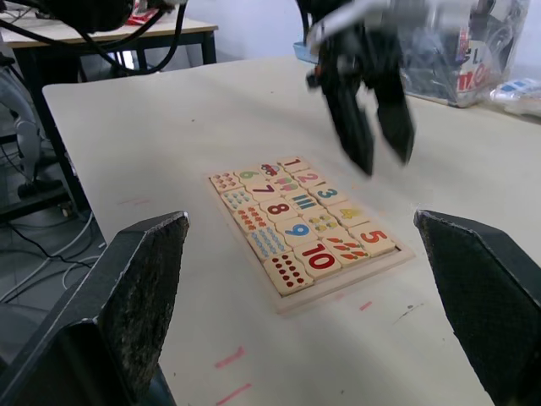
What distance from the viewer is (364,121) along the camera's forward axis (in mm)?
242

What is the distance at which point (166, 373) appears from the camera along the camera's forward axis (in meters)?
0.195

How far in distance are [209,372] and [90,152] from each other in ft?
1.175

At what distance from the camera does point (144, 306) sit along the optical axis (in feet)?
0.229

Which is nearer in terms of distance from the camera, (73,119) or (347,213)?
(347,213)

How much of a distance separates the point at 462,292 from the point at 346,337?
0.499 ft

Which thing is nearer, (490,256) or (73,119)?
(490,256)

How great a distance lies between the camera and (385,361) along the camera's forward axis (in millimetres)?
200

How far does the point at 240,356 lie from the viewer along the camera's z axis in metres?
0.203

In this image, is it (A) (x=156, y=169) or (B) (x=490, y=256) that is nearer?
(B) (x=490, y=256)

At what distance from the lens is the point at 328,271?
0.841 ft

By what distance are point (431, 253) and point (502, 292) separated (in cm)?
3.0

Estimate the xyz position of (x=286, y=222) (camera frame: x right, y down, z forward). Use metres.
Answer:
(0.015, 0.018, 0.305)

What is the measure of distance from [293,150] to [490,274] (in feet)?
1.222

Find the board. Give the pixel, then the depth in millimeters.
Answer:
(319, 287), 246 millimeters

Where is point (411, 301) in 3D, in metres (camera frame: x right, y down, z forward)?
(0.101, 0.072, 0.236)

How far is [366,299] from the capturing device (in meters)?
0.239

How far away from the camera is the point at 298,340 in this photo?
0.212 metres
